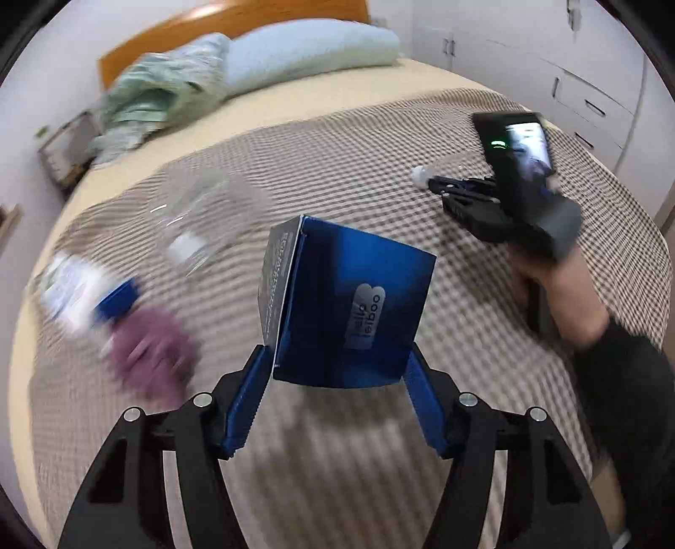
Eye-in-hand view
Input: Determine the distance from the spot at (173, 340) to the spot at (463, 302). Use centimetres.
Output: 25.0 cm
Input: How much larger is the depth of the spot at (130, 252) than that of the spot at (173, 340) (centimetres)?
Output: 11.6 cm
Input: What's the camera's distance to the spot at (463, 302) (centimetres)?
Output: 21.7 cm
Input: Check the photo: how much farther is the spot at (466, 143) than the spot at (373, 246) (centimetres)?
Output: 29.6 cm
